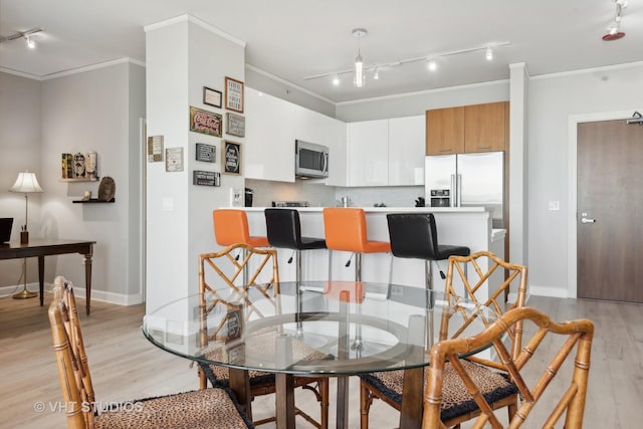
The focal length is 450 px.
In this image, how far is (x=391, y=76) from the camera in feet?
17.9

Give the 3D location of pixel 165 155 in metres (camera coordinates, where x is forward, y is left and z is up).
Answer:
(3.87, 1.34, 0.51)

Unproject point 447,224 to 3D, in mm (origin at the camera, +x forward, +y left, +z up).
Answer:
(3357, -943, -75)

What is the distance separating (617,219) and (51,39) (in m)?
6.17

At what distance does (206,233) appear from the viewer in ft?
13.0

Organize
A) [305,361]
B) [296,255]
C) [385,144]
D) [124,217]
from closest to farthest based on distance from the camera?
1. [305,361]
2. [296,255]
3. [124,217]
4. [385,144]

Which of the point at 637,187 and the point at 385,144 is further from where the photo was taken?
the point at 385,144

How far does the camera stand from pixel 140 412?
53.8 inches

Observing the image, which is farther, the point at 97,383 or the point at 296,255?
the point at 296,255

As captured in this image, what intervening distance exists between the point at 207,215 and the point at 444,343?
11.1ft

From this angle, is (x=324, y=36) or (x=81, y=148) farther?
(x=81, y=148)

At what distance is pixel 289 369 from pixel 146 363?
2.24m

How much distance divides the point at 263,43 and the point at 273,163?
4.03ft

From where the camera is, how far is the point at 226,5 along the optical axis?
139 inches

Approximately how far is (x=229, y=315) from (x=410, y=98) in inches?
204

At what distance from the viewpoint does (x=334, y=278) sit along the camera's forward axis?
12.6 feet

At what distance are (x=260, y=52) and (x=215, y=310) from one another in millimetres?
3436

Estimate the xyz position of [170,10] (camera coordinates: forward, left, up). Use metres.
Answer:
(3.62, 1.22, 1.64)

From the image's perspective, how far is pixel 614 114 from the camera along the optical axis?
5.02 m

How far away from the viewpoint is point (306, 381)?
1792 mm

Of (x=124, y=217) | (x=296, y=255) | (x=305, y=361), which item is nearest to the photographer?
(x=305, y=361)

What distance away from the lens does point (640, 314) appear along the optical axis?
4.40 m

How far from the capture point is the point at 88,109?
515 cm
